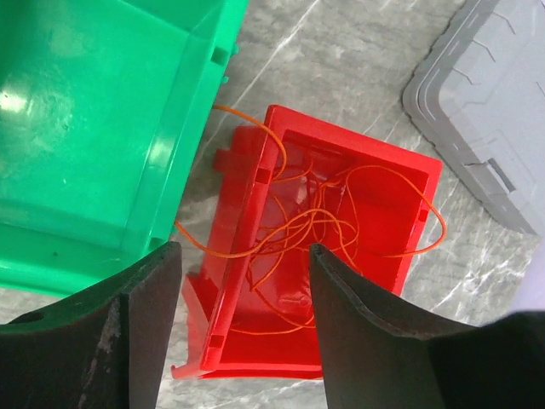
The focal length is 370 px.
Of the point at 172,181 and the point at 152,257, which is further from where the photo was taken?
the point at 172,181

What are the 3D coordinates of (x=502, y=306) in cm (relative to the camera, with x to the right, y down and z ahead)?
(25.5, 11.3, 41.8)

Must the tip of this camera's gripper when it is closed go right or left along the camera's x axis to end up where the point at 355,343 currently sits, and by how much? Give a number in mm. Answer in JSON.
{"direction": "right", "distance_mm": 29}

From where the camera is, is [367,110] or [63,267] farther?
[367,110]

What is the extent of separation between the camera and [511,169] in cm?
30.2

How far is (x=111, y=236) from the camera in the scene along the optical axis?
23.0 cm

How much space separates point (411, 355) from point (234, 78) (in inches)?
8.84

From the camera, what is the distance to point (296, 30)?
254 mm

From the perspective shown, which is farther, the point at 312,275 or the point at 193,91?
the point at 193,91

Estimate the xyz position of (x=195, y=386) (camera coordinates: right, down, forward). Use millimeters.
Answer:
(-60, 140, 281)

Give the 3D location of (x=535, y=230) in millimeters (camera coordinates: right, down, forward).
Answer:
(236, 23, 340)

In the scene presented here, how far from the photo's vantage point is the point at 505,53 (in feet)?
0.890

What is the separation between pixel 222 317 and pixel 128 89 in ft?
0.468

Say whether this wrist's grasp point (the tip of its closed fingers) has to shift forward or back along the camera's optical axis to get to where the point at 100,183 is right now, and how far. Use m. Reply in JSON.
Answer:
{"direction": "forward", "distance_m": 0.072}

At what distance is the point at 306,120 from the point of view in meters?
0.184

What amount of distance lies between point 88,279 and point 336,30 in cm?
23.1

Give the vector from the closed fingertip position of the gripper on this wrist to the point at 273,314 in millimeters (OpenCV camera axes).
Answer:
(13, 68, 141)

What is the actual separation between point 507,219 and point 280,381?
0.255 metres

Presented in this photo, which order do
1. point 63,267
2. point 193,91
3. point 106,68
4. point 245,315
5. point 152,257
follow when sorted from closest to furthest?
1. point 152,257
2. point 193,91
3. point 63,267
4. point 106,68
5. point 245,315

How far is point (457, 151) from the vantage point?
0.299 metres

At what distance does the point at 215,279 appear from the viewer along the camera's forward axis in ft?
0.787

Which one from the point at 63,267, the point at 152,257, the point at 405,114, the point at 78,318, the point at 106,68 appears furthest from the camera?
the point at 405,114

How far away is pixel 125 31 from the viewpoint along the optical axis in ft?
0.684

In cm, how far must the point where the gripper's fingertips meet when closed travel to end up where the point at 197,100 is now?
6.8

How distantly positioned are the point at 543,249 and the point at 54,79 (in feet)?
1.674

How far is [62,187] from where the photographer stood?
0.213m

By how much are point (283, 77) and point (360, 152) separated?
9.1cm
